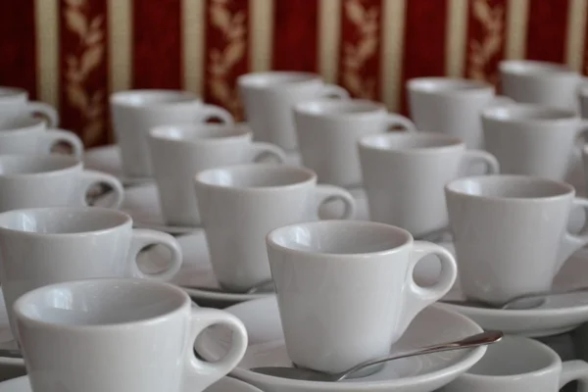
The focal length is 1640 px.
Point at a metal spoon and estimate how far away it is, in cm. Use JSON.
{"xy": [348, 372], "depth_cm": 70.5}
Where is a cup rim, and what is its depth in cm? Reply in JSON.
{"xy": [105, 283], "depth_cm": 65.3}
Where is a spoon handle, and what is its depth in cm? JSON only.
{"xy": [432, 349], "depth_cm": 70.7}
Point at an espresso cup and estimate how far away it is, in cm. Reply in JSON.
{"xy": [349, 289], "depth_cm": 69.3}
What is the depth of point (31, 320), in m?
0.61
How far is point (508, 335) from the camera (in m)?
0.78
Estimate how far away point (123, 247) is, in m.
0.73
